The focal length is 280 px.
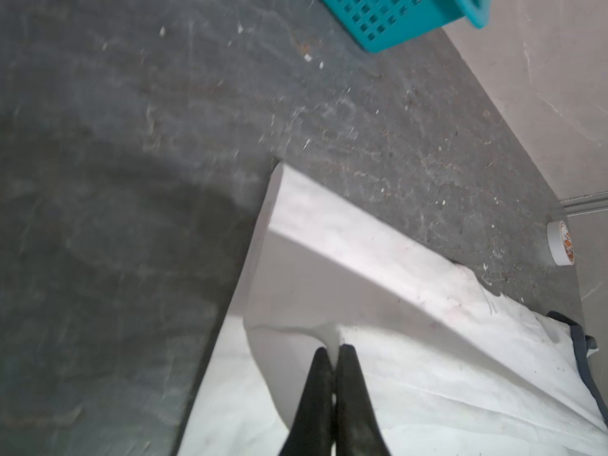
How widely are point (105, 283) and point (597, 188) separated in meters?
1.002

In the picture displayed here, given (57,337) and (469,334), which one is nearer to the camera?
(57,337)

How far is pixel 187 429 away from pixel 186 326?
0.141 feet

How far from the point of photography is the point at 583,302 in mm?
649

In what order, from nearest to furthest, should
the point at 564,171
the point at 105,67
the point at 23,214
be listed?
the point at 23,214, the point at 105,67, the point at 564,171

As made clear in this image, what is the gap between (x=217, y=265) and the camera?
6.42 inches

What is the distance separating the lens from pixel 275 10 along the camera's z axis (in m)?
0.217

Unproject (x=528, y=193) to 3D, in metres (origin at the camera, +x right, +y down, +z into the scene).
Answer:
(0.457, -0.064, 0.512)

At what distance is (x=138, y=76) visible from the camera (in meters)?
0.156

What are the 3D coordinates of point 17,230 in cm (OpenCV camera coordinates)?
(-11.2, 0.0, 12.4)

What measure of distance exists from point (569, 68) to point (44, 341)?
0.714 metres

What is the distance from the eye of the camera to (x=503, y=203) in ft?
1.396

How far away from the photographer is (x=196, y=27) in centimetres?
17.9

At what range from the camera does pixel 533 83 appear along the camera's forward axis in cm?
46.4

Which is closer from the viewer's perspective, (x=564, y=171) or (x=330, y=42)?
(x=330, y=42)

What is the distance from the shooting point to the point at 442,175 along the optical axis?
1.070ft

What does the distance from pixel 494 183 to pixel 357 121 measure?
0.315m

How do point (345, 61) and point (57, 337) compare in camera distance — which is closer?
point (57, 337)

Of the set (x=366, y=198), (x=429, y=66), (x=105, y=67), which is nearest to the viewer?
(x=105, y=67)

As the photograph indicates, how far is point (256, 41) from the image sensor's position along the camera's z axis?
203 mm

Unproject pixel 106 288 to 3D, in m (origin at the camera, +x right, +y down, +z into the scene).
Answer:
(-0.086, 0.025, 0.136)

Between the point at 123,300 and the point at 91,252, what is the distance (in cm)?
2.4

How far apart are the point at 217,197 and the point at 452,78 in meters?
0.412
